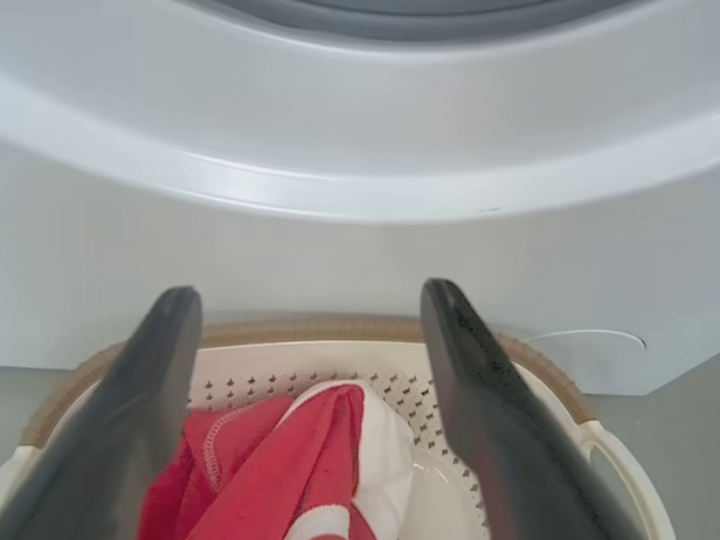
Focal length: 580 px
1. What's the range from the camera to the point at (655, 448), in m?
0.449 m.
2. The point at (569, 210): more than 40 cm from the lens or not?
No.
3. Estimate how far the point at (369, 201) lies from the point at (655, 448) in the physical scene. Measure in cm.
33.6 cm.
